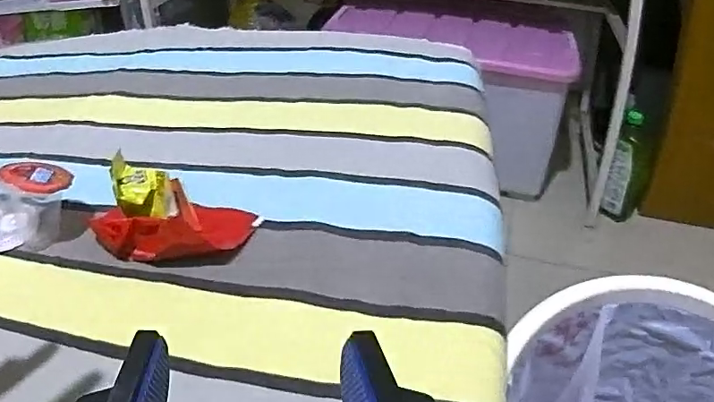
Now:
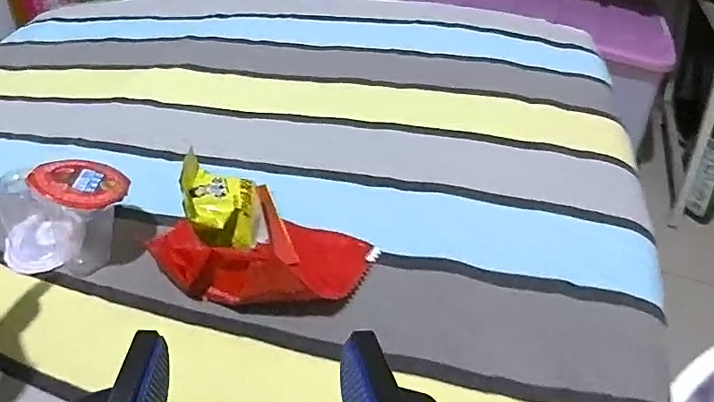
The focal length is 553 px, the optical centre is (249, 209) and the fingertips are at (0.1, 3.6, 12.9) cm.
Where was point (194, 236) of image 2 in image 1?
[122, 214]
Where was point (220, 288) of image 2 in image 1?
[141, 249]
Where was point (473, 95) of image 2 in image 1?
[354, 104]
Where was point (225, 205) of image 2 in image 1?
[144, 188]
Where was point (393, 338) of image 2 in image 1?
[271, 277]
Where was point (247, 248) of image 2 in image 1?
[161, 218]
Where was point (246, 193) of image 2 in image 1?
[161, 179]
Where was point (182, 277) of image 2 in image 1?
[113, 243]
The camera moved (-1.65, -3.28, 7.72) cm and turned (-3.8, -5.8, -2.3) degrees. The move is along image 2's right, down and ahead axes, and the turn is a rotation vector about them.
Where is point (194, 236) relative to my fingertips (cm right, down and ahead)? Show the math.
In image 1: (122, 214)
Lens distortion: small
Corrected for the turn = (122, 214) rotated by (3.8, 5.8, 2.3) degrees = (180, 174)
Parallax in y = 174 - 236 = -62 px
Pixels from centre = 174 - 209 = -35 px
Depth = (focal length * move down - pixels from centre * move ahead) / parallax = (553 * (-3.28) - (-35) * 7.72) / (-62) = (-1813.84 - (-270.2)) / (-62) = -1543.64 / (-62) = 24.9 cm
Right of the camera = (x - centre x) * depth / focal length = (194 - 249) * 24.9 / 553 = -2.5 cm
Down from the camera = (y - centre y) * depth / focal length = (236 - 209) * 24.9 / 553 = 1.2 cm
From the fingertips = (right, down, depth) - fingertips = (-2.5, 1.2, 24.9) - (0.1, 3.6, 12.9) = (-2.6, -2.4, 12.0) cm
Would the fingertips close on that exact spot? no
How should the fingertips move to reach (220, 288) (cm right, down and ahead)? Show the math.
In image 1: (141, 249)
Lens distortion: small
Corrected for the turn = (141, 249) rotated by (3.8, 5.8, 2.3) degrees = (198, 209)
Parallax in y = 209 - 288 = -79 px
Pixels from centre = 209 - 209 = 0 px
Depth = (focal length * move down - pixels from centre * move ahead) / parallax = (553 * (-3.28) - 0 * 7.72) / (-79) = (-1813.84 - 0) / (-79) = -1813.84 / (-79) = 23.0 cm
Right of the camera = (x - centre x) * depth / focal length = (220 - 249) * 23.0 / 553 = -1.2 cm
Down from the camera = (y - centre y) * depth / focal length = (288 - 209) * 23.0 / 553 = 3.3 cm
From the fingertips = (right, down, depth) - fingertips = (-1.2, 3.3, 23.0) - (0.1, 3.6, 12.9) = (-1.3, -0.3, 10.1) cm
Would the fingertips close on that exact spot? no
